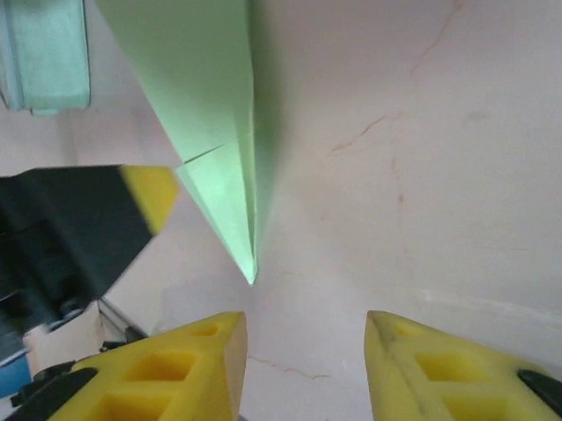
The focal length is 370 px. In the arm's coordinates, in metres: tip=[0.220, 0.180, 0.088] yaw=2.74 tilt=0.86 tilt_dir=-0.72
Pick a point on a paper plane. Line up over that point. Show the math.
Paper plane: at (203, 94)
Going straight down, the gripper lands at: (456, 253)
Error right in the image ~ -0.143 m
Error up in the image ~ 0.064 m
Image right, in the arm's axes = (cos(yaw), sin(yaw)) = (cos(2.74), sin(2.74)) = (-0.920, 0.391)
Image up, in the arm's axes = (-sin(yaw), cos(yaw)) = (-0.391, -0.920)
Move = error right * image right + error up * image up = -0.143 * (-0.920, 0.391) + 0.064 * (-0.391, -0.920) = (0.107, -0.115) m
Goal = tip + move = (0.220, 0.180) + (0.107, -0.115) = (0.327, 0.065) m
Distance to move = sqrt(0.107**2 + (-0.115)**2) = 0.157 m
Lined up before moving (within 0.02 m)? 0.157 >= 0.02, so no
